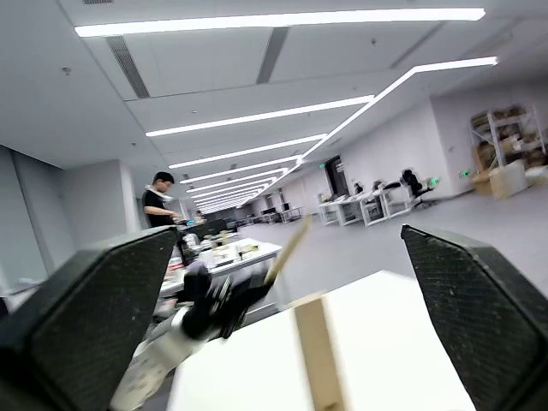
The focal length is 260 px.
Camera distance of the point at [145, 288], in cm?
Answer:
7.7
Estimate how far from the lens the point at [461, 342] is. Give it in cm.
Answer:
6.8
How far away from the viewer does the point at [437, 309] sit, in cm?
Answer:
7.8
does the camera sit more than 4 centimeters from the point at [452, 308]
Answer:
Yes.
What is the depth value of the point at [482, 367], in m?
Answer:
0.061
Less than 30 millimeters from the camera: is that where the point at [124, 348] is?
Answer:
No.
